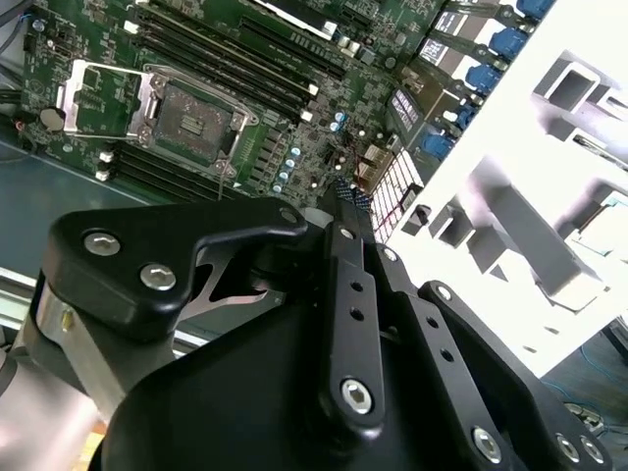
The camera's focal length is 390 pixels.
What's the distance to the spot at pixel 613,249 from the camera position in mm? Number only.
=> 400
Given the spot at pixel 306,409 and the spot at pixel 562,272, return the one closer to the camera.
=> spot at pixel 306,409
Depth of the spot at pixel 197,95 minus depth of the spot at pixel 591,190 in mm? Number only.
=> -49
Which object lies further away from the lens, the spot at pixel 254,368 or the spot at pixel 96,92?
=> spot at pixel 96,92
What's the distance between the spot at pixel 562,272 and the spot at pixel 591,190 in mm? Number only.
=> 157
